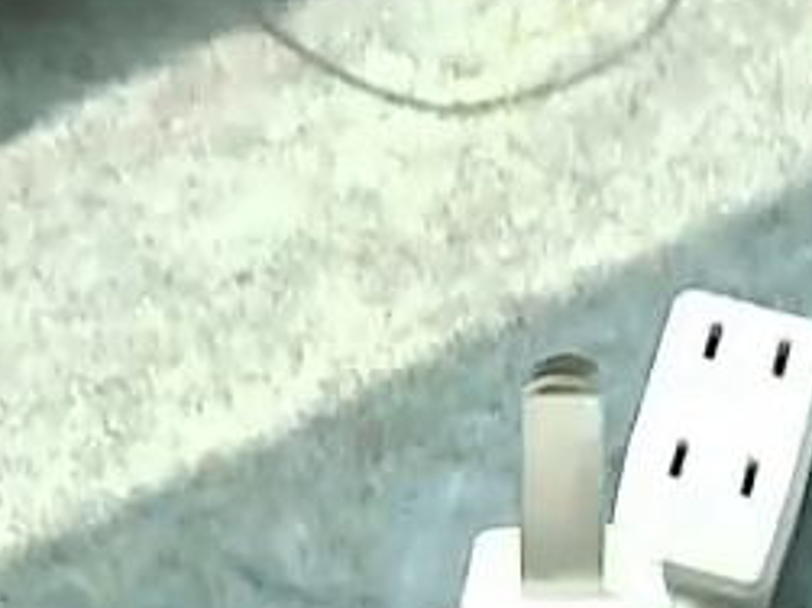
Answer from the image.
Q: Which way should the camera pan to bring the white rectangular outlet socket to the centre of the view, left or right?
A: right
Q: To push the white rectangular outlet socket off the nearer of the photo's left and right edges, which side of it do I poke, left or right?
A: left
